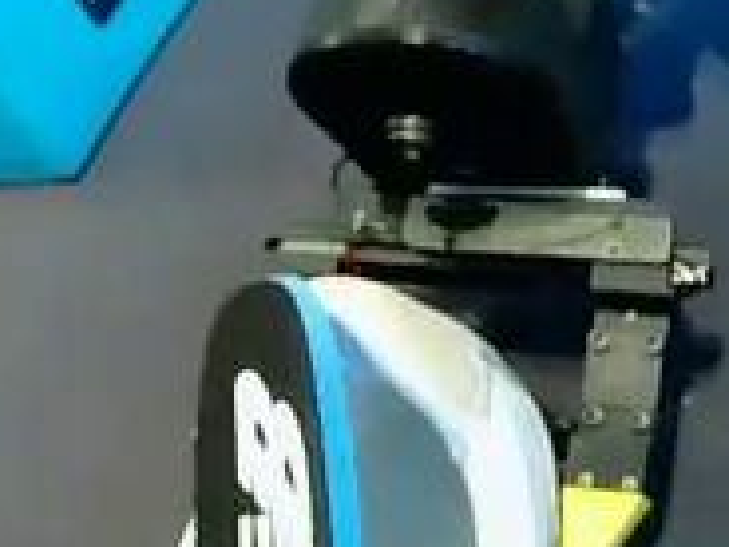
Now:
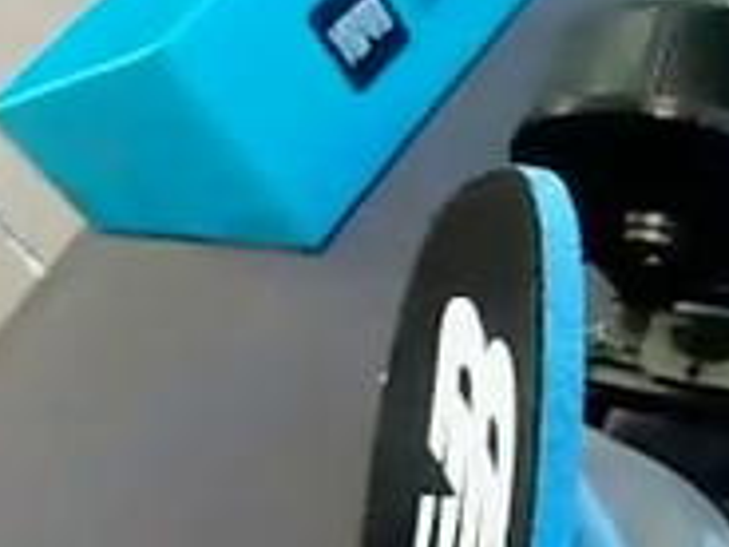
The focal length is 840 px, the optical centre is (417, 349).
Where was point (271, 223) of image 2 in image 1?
[26, 160]
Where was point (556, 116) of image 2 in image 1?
[326, 49]
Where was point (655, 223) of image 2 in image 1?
[412, 124]
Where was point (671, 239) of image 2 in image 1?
[426, 136]
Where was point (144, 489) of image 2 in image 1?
out of view
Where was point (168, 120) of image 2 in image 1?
out of view
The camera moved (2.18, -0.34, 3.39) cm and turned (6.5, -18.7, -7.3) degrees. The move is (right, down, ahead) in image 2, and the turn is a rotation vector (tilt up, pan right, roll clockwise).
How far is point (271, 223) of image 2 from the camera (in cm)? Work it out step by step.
Same point in image 1: (26, 160)
Lens distortion: too large to triangulate
Estimated depth ≈ 44.6 cm
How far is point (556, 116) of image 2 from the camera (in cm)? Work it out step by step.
Same point in image 1: (326, 49)
Lens distortion: too large to triangulate
Estimated depth ≈ 14.5 cm
